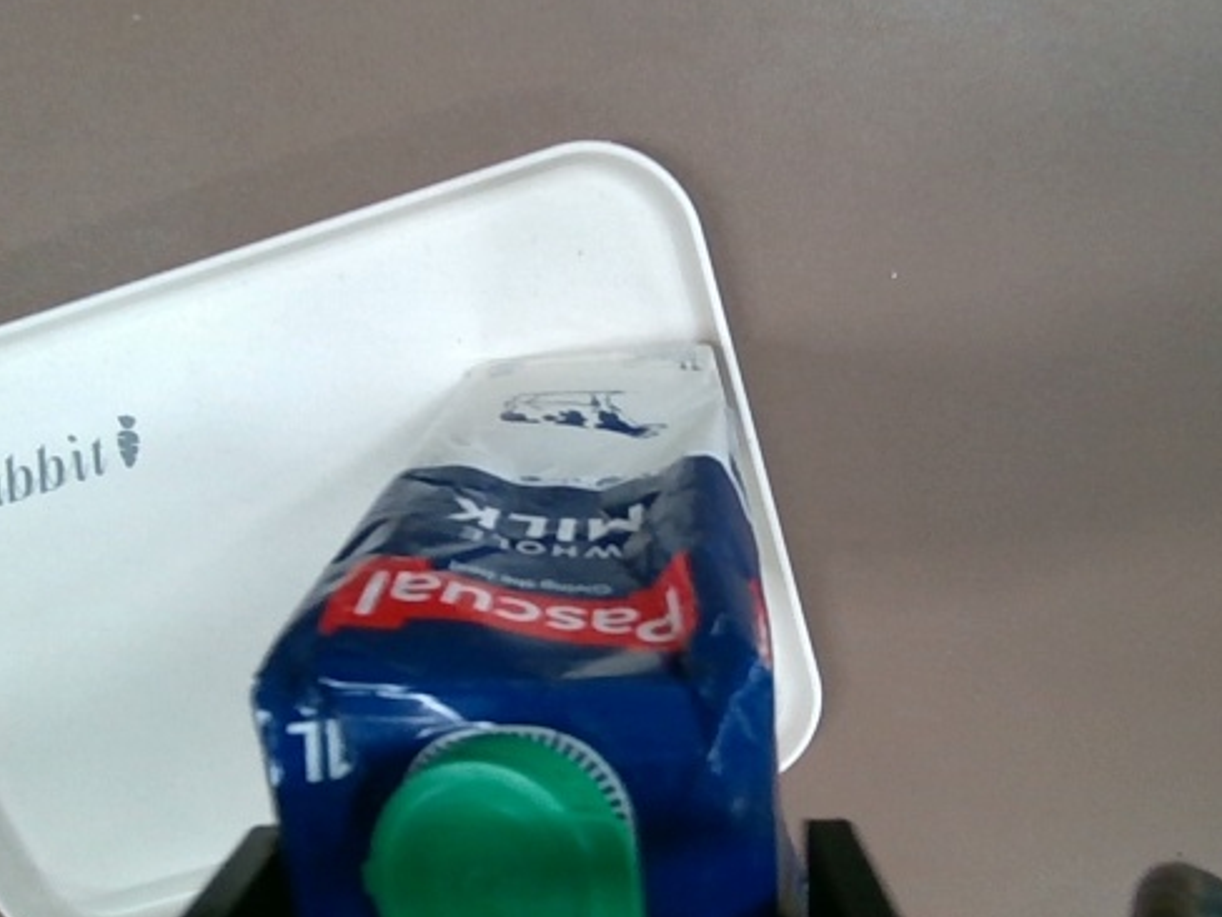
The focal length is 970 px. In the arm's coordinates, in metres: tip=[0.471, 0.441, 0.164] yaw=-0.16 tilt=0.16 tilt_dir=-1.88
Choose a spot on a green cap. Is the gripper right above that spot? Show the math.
Green cap: at (499, 868)
Spot straight below the gripper: (553, 848)
Offset right in the picture ~ -0.003 m
Offset up in the picture ~ 0.026 m (measured parallel to the ground, though from here the point appears below the landing spot)
Picture right, in the arm's axes = (cos(yaw), sin(yaw)) = (cos(-0.16), sin(-0.16)) = (0.987, -0.159)
Picture up, in the arm's axes = (-sin(yaw), cos(yaw)) = (0.159, 0.987)
Move = offset right * picture right + offset up * picture up = -0.003 * (0.987, -0.159) + 0.026 * (0.159, 0.987) = (0.001, 0.026) m
Goal = tip + move = (0.471, 0.441) + (0.001, 0.026) = (0.472, 0.467) m
Length of the move = sqrt(0.001**2 + 0.026**2) = 0.026 m
Lined up (within 0.02 m)? 0.026 >= 0.02, so no
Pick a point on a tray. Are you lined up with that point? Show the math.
Tray: at (111, 642)
Spot straight below the gripper: (553, 848)
Offset right in the picture ~ -0.163 m
Offset up in the picture ~ -0.033 m (measured parallel to the ground, though from here the point appears above the landing spot)
Picture right, in the arm's axes = (cos(yaw), sin(yaw)) = (cos(-0.16), sin(-0.16)) = (0.987, -0.159)
Picture up, in the arm's axes = (-sin(yaw), cos(yaw)) = (0.159, 0.987)
Move = offset right * picture right + offset up * picture up = -0.163 * (0.987, -0.159) + (-0.033) * (0.159, 0.987) = (-0.166, -0.007) m
Goal = tip + move = (0.471, 0.441) + (-0.166, -0.007) = (0.305, 0.434) m
Length of the move = sqrt((-0.166)**2 + (-0.007)**2) = 0.166 m
Lined up (within 0.02 m)? 0.166 >= 0.02, so no
